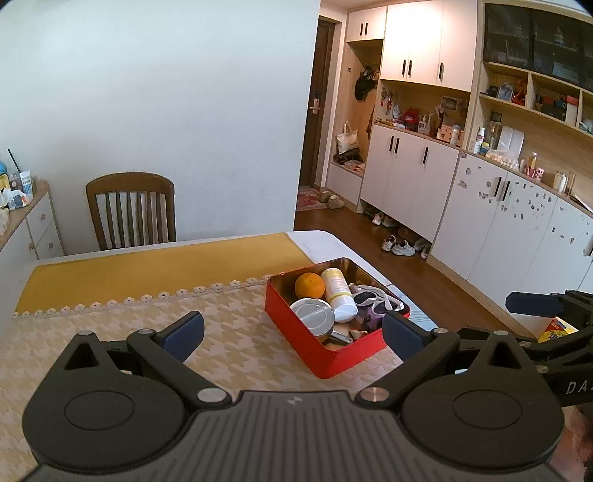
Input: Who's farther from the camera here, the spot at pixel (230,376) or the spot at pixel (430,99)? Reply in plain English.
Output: When the spot at pixel (230,376) and the spot at pixel (430,99) are compared by camera distance, the farther is the spot at pixel (430,99).
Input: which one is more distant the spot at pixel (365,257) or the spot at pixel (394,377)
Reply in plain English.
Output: Between the spot at pixel (394,377) and the spot at pixel (365,257), the one that lies farther from the camera is the spot at pixel (365,257).
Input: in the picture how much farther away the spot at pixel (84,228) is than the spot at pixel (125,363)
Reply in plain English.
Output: Relative to the camera, the spot at pixel (84,228) is deeper than the spot at pixel (125,363) by 95.9 centimeters.
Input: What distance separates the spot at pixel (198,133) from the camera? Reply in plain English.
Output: Along the camera's viewing axis, the spot at pixel (198,133) is 111.3 centimeters out.
